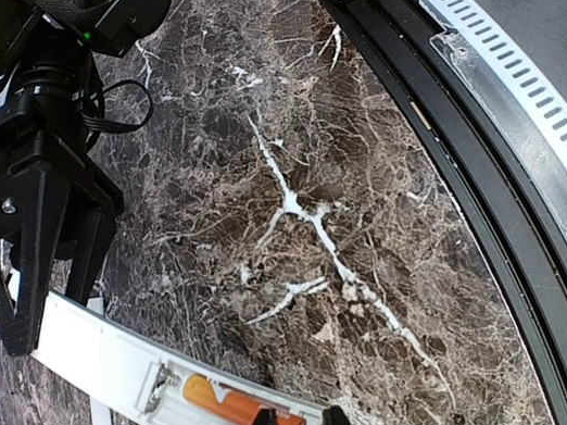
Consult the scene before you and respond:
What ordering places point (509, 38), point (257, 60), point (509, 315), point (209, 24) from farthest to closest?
1. point (209, 24)
2. point (257, 60)
3. point (509, 38)
4. point (509, 315)

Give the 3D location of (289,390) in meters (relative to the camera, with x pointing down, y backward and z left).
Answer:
(0.130, -0.251, -0.004)

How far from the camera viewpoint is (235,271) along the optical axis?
0.973 feet

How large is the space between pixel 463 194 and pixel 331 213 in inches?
3.91

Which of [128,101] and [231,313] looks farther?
[128,101]

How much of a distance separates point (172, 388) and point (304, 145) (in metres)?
0.231

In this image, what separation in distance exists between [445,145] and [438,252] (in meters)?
0.086

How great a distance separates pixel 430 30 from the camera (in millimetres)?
294

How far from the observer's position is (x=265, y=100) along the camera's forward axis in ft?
1.104

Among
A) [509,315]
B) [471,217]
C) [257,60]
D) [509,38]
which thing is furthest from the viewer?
[257,60]

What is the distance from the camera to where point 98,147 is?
0.419 meters

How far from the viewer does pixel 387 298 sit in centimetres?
24.6

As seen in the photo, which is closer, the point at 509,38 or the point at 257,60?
the point at 509,38

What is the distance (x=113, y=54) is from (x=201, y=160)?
0.479 feet

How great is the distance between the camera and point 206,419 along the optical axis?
0.109 metres

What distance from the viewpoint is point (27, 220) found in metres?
0.130

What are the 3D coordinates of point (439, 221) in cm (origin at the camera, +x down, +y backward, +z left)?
(0.6, -24.8, -11.0)

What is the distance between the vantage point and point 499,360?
20.4 cm

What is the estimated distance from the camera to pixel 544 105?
0.235 m

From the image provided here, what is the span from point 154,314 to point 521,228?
1.009 feet

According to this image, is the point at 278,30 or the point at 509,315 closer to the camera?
the point at 509,315

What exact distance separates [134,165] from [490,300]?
0.357 m

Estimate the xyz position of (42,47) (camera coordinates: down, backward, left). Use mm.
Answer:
(-103, -183, 150)
